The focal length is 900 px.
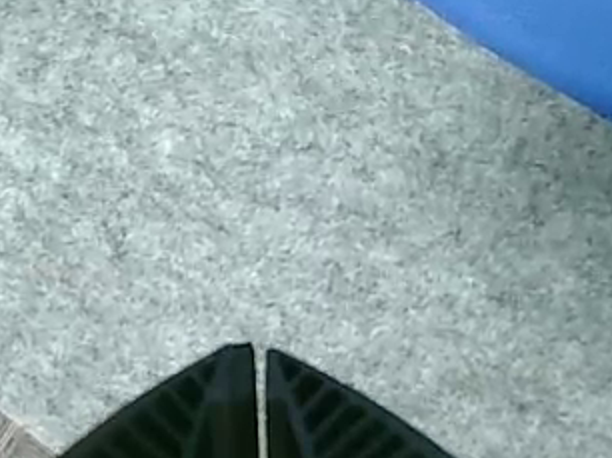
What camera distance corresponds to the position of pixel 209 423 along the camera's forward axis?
0.377 ft

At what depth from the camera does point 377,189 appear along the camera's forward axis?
0.674 feet

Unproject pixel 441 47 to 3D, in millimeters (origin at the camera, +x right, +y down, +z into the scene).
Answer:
(30, -40, 196)

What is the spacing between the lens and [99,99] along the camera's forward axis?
0.212 metres

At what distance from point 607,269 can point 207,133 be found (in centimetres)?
9.6

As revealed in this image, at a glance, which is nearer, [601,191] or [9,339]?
[601,191]

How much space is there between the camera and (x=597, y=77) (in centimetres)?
18.0

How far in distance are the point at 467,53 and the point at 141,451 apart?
122 mm

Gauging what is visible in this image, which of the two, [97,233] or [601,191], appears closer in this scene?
[601,191]

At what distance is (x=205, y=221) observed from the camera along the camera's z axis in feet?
0.703

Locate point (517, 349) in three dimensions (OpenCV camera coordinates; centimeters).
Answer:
(4.9, 2.8, 20.8)

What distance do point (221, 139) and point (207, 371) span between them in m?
0.094

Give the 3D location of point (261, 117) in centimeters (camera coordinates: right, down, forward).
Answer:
(-1.0, -2.6, 20.6)

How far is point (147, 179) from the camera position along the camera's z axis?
21.4cm

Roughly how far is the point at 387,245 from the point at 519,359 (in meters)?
0.040

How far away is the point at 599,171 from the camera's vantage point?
196 mm

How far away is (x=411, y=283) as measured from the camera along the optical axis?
0.685 feet

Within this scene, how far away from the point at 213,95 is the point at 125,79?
21 millimetres

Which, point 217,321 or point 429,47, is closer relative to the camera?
point 429,47

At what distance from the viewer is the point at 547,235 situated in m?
0.201

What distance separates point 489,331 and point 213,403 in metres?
0.106
